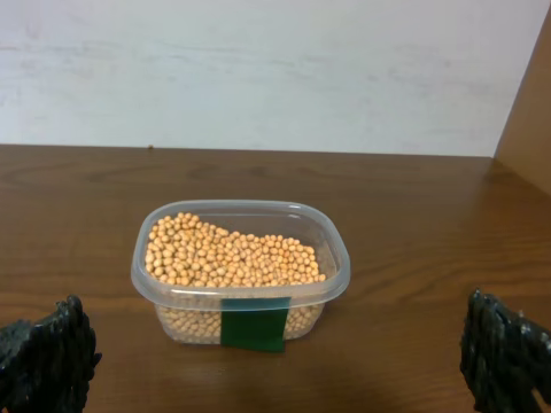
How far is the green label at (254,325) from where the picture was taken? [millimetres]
265 mm

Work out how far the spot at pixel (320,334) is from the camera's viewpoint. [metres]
0.308 m

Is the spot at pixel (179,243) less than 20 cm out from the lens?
no

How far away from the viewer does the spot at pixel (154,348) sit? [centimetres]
27.9 cm

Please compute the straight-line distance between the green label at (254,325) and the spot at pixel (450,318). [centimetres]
19.1 cm

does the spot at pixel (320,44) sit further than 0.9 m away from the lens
no

